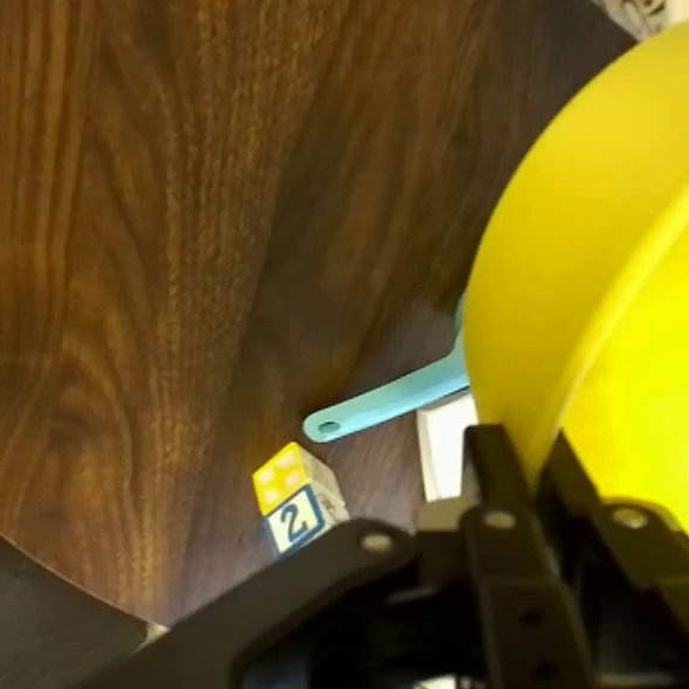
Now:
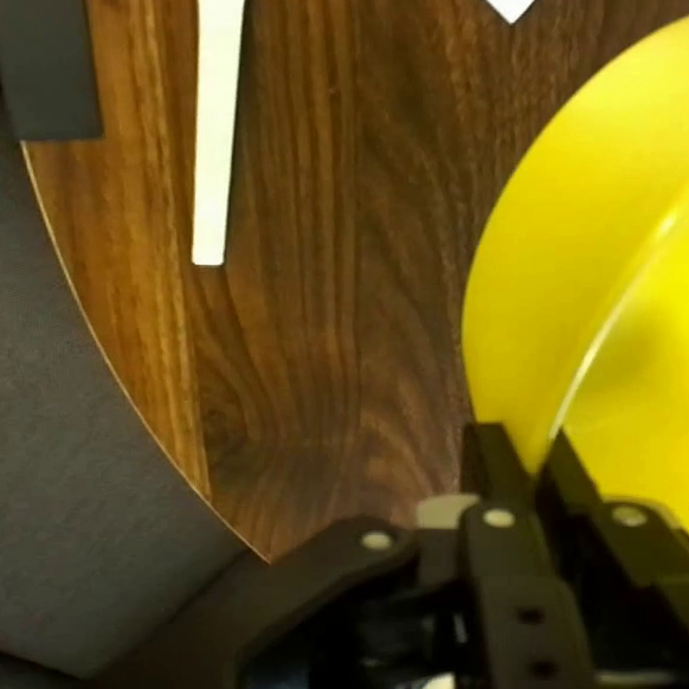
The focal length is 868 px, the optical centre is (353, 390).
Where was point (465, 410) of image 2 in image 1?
[172, 354]
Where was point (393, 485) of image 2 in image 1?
[89, 418]
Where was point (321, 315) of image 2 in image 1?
[32, 226]
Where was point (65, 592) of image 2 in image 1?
out of view
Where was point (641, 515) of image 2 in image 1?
on the gripper
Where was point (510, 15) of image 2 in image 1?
out of view
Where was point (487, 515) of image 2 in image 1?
on the gripper
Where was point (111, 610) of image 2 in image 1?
out of view
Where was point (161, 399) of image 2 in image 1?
out of view
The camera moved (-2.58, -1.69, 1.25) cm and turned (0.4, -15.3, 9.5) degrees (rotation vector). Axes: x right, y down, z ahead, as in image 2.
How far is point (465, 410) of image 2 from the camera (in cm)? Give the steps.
Match in image 1: (172, 354)
Lens distortion: small
With the camera's turn undone = (172, 354) rotated by (-0.4, 15.3, -9.5) degrees = (403, 371)
Shift in x = 403 − 465 = -62 px
Pixels from centre = 403 − 353 = 50 px
Depth = (focal length × move right − pixels from centre × move ahead) / shift = (868 × (-2.58) − 50 × 1.25) / (-62) = (-2239.44 − 62.5) / (-62) = -2301.94 / (-62) = 37.1 cm
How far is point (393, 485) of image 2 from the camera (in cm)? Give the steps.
Match in image 1: (89, 418)
Lens distortion: small
With the camera's turn undone = (89, 418) rotated by (-0.4, 15.3, -9.5) degrees = (336, 445)
Shift in x = 336 − 393 = -57 px
Pixels from centre = 336 − 353 = -17 px
Depth = (focal length × move right − pixels from centre × move ahead) / shift = (868 × (-2.58) − (-17) × 1.25) / (-57) = (-2239.44 − (-21.25)) / (-57) = -2218.19 / (-57) = 38.9 cm
